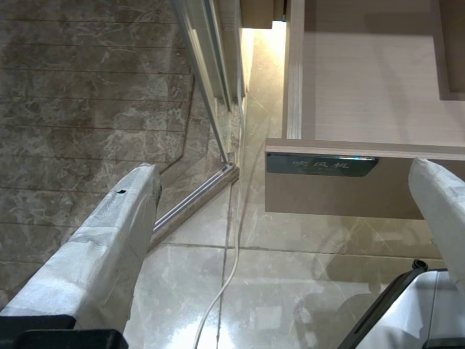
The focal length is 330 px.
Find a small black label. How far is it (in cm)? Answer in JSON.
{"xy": [297, 163], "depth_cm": 27.9}
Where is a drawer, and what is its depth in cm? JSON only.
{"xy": [376, 113], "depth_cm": 46.4}
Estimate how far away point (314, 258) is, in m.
0.632
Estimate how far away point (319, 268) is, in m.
0.626
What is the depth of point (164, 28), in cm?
77.2
